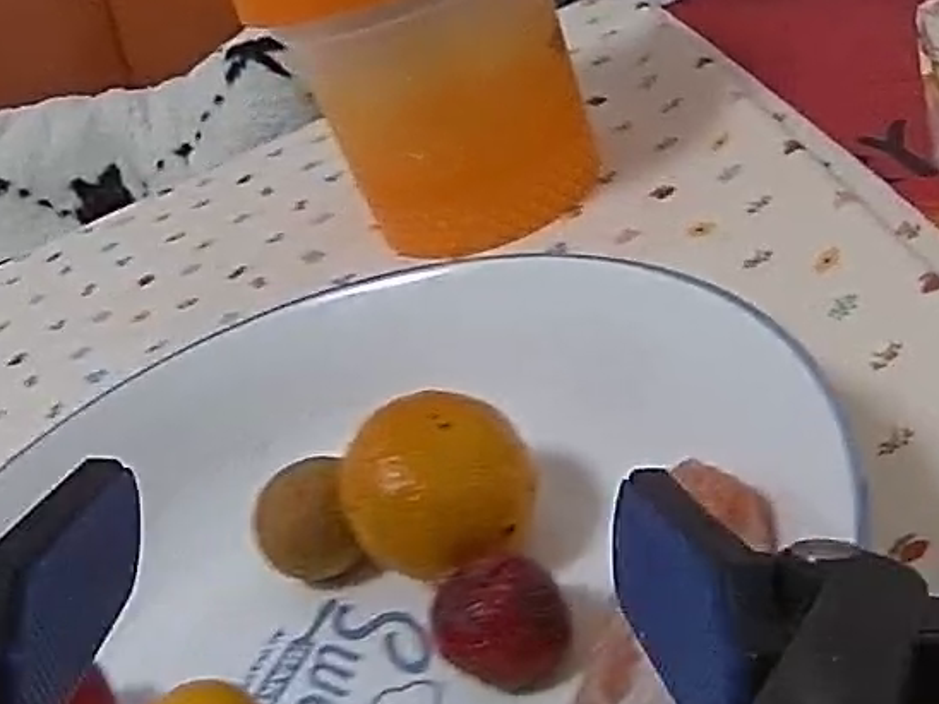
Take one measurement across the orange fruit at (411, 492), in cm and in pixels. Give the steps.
Real size ≈ 3.7 cm
Opposite edges: (349, 523), (520, 439)
Size in pixels = √((520 − 349)² + (523 − 439)²) = 191 px
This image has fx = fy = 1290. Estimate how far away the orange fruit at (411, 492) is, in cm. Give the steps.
Depth = focal length × real size / size in pixels = 1290 × 3.7 / 191 = 25.0 cm
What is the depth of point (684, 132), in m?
0.396
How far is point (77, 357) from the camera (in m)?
0.429
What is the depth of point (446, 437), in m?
0.240
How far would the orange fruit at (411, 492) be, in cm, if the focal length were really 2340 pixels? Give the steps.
Depth = focal length × real size / size in pixels = 2340 × 3.7 / 191 = 45.3 cm
